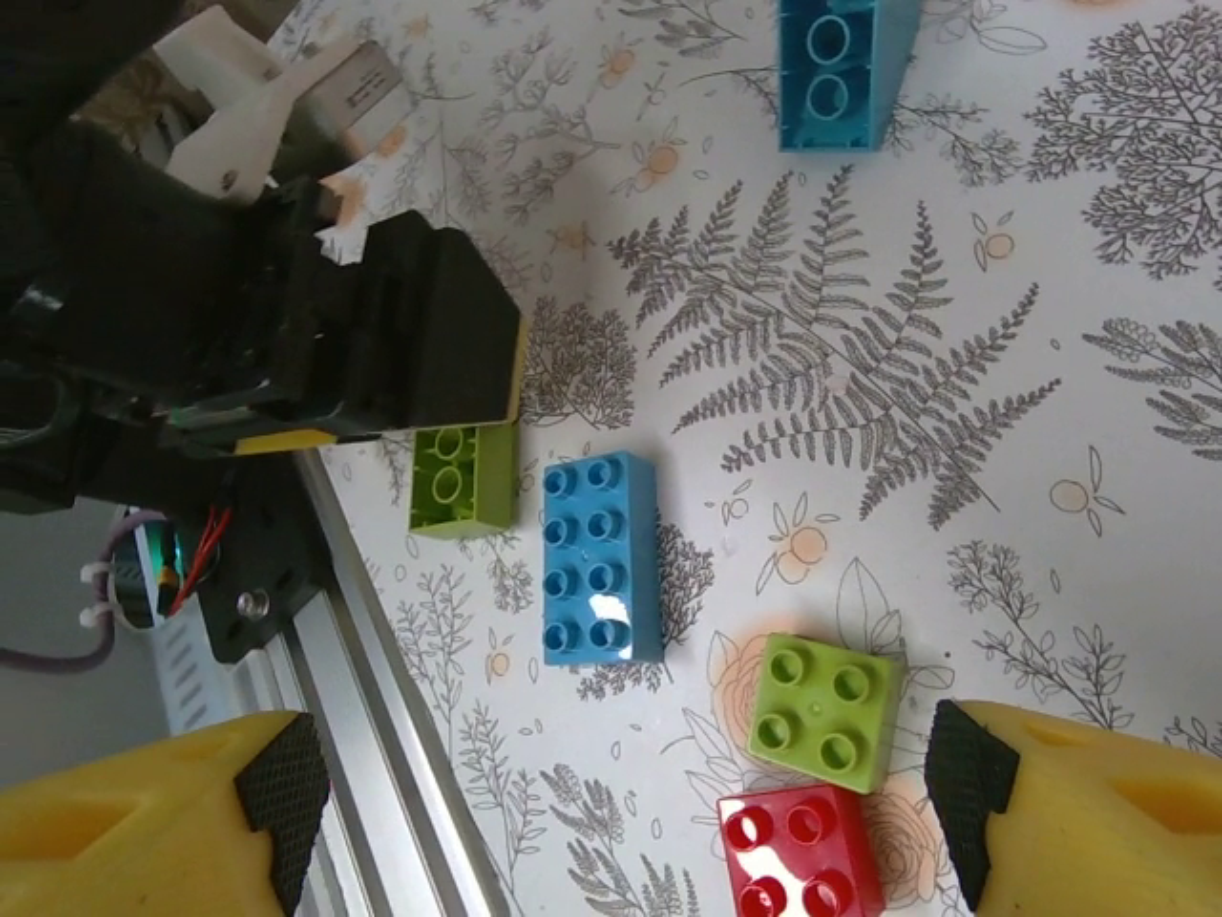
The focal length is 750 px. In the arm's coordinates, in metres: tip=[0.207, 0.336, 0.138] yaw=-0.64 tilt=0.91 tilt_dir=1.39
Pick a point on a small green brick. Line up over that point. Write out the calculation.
Small green brick: at (825, 711)
Going straight down, the gripper lands at: (837, 730)
Offset right in the image ~ -0.002 m
Offset up in the image ~ 0.005 m
Image right, in the arm's axes = (cos(yaw), sin(yaw)) = (cos(-0.64), sin(-0.64)) = (0.802, -0.597)
Image up, in the arm's axes = (-sin(yaw), cos(yaw)) = (0.597, 0.802)
Move = offset right * image right + offset up * image up = -0.002 * (0.802, -0.597) + 0.005 * (0.597, 0.802) = (0.001, 0.005) m
Goal = tip + move = (0.207, 0.336) + (0.001, 0.005) = (0.208, 0.341) m
Distance to move = sqrt(0.001**2 + 0.005**2) = 0.005 m
Already lined up (within 0.02 m)? 0.005 < 0.02, so yes
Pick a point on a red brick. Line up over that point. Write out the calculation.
Red brick: at (802, 854)
Going straight down, the gripper lands at: (837, 730)
Offset right in the image ~ -0.011 m
Offset up in the image ~ -0.028 m
Image right, in the arm's axes = (cos(yaw), sin(yaw)) = (cos(-0.64), sin(-0.64)) = (0.802, -0.597)
Image up, in the arm's axes = (-sin(yaw), cos(yaw)) = (0.597, 0.802)
Move = offset right * image right + offset up * image up = -0.011 * (0.802, -0.597) + (-0.028) * (0.597, 0.802) = (-0.026, -0.016) m
Goal = tip + move = (0.207, 0.336) + (-0.026, -0.016) = (0.181, 0.320) m
Distance to move = sqrt((-0.026)**2 + (-0.016)**2) = 0.031 m
Already lined up (within 0.02 m)? 0.031 >= 0.02, so no
